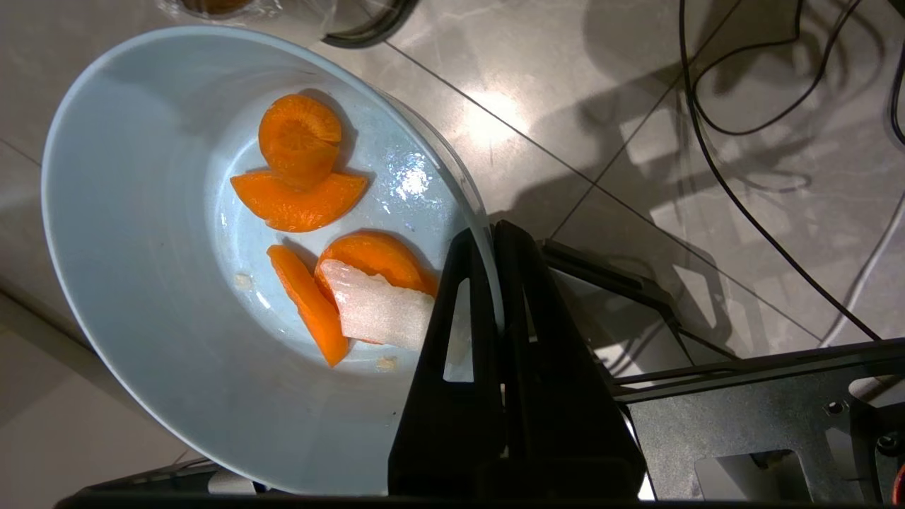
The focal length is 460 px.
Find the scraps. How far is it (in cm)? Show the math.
Location: (311, 213)
Opposite edges: (241, 200), (357, 202)
Apparent span = sqrt((357 - 241)**2 + (202 - 200)**2) = 116 px
True span ~ 3.4 cm
Distance from the camera = focal length * true span / apparent span = 460 * 3.4 / 116 = 13.5 cm
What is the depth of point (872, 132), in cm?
60.7
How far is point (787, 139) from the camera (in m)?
0.630
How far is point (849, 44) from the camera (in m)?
0.576
